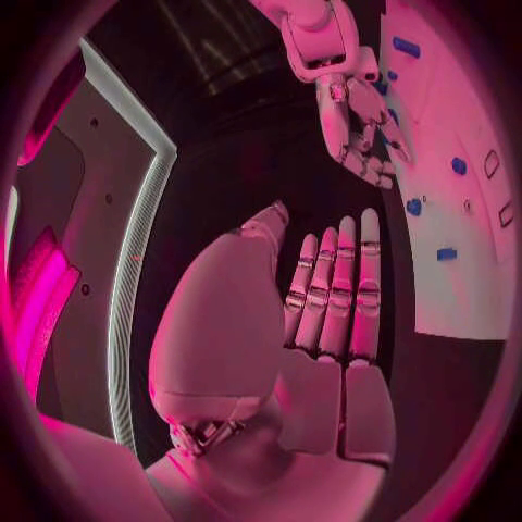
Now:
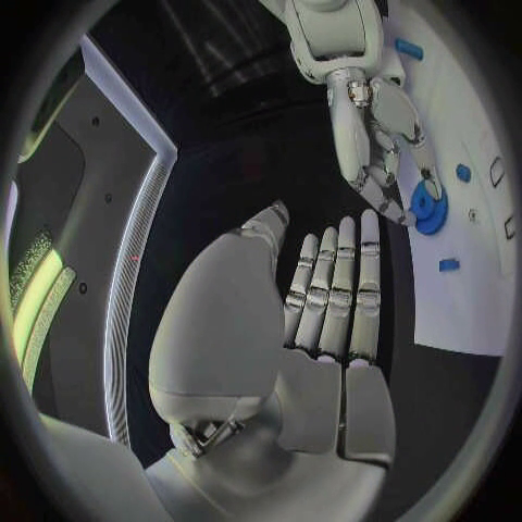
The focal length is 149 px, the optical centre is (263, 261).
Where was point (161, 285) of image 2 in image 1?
[163, 284]
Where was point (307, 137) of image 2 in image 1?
[306, 134]
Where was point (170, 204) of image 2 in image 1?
[170, 204]
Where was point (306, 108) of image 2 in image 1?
[304, 104]
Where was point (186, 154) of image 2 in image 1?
[185, 153]
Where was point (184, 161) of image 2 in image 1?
[183, 160]
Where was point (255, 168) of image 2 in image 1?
[254, 165]
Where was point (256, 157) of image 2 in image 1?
[255, 154]
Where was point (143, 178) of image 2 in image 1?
[142, 179]
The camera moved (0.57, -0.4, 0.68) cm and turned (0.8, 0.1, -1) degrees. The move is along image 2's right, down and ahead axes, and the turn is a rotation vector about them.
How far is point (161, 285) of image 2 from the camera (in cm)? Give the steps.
In image 1: (163, 284)
Lens distortion: too large to triangulate
Depth ≈ 83.0 cm
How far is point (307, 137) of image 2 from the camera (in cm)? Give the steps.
In image 1: (306, 134)
Lens distortion: too large to triangulate
Depth ≈ 82.0 cm
